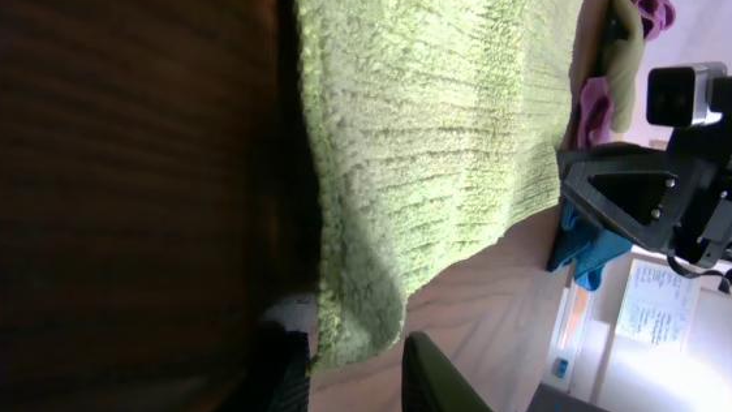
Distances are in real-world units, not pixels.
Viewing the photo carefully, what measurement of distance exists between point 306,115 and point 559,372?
3344 mm

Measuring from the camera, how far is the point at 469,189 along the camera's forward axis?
15.8 centimetres

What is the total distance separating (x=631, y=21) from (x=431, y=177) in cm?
46.9

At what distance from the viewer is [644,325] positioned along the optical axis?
8.933ft

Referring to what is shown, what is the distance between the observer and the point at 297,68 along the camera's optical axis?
0.077 meters

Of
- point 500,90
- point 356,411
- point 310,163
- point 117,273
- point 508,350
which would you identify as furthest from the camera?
point 508,350

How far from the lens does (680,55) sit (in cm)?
102.3

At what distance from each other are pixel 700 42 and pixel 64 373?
1.246 metres

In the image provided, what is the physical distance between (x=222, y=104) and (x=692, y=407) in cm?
344.7

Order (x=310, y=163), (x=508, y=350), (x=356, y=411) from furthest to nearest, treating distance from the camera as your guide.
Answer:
(x=508, y=350) → (x=356, y=411) → (x=310, y=163)

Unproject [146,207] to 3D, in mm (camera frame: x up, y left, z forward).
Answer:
(0, 31, 58)

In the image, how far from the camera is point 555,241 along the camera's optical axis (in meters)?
0.519

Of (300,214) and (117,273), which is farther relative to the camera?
(300,214)

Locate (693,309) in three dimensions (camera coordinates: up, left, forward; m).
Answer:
(-0.625, -1.976, 2.618)

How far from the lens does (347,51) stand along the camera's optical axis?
8.3 centimetres

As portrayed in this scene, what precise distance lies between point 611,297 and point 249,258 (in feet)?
10.569

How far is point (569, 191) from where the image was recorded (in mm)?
293

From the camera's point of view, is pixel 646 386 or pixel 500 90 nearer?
pixel 500 90

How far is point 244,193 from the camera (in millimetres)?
73

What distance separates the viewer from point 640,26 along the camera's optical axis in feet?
1.537

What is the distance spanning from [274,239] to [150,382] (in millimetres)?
32

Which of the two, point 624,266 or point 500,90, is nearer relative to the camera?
point 500,90

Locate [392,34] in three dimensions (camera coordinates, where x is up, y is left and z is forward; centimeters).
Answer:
(3.9, -0.6, 9.6)
